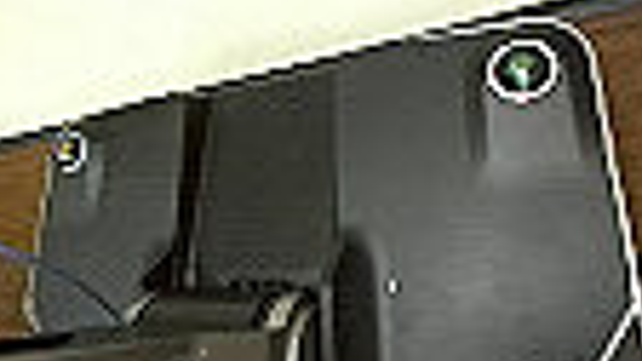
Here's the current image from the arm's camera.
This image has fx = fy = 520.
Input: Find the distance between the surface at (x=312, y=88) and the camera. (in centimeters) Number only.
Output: 59
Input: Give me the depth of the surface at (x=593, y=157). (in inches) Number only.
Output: 17
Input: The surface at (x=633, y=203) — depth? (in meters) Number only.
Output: 0.45
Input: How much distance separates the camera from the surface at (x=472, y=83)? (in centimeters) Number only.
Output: 47
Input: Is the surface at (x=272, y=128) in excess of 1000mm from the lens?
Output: no
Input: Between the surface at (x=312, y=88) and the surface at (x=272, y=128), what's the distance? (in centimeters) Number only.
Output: 7
